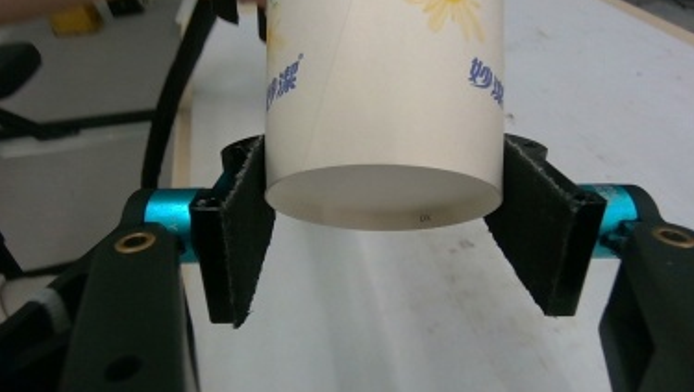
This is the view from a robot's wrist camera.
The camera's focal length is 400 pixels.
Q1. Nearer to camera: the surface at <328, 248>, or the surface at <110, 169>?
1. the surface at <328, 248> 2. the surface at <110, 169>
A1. 1

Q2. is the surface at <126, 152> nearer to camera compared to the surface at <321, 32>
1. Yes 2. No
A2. 2

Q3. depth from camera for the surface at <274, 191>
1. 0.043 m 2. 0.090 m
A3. 2

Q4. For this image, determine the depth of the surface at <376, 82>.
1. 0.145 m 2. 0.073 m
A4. 2

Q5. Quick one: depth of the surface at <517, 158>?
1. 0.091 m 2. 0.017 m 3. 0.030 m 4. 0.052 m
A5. 1

